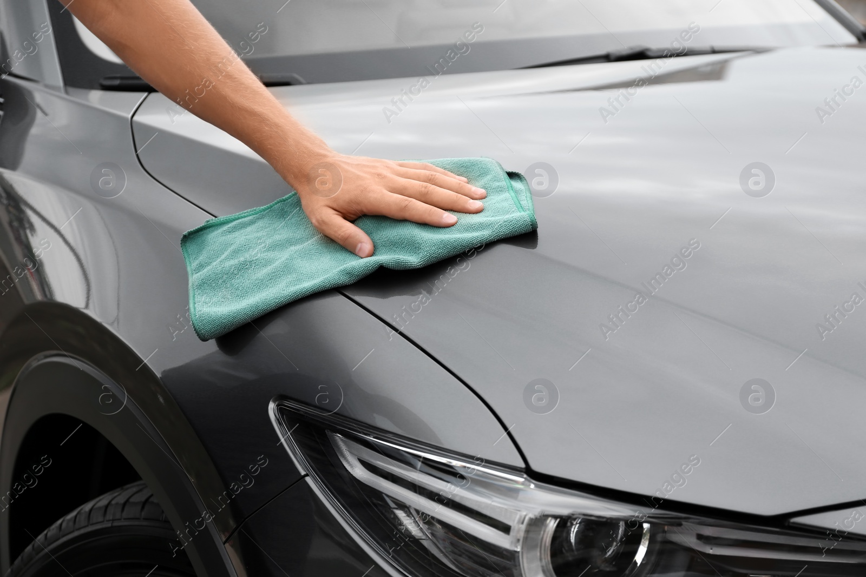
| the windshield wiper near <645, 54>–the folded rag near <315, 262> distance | 67.5 cm |
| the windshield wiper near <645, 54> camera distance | 145.2 cm |
